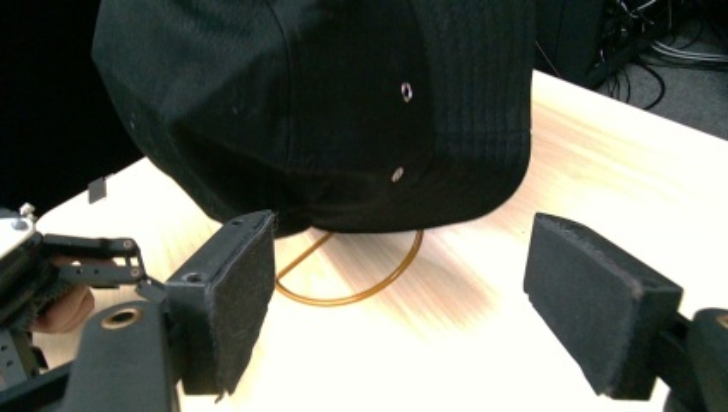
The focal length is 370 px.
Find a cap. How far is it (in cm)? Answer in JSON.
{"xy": [318, 103], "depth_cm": 15.4}
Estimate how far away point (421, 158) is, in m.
0.200
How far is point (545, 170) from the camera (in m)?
0.347
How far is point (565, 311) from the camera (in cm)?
8.3
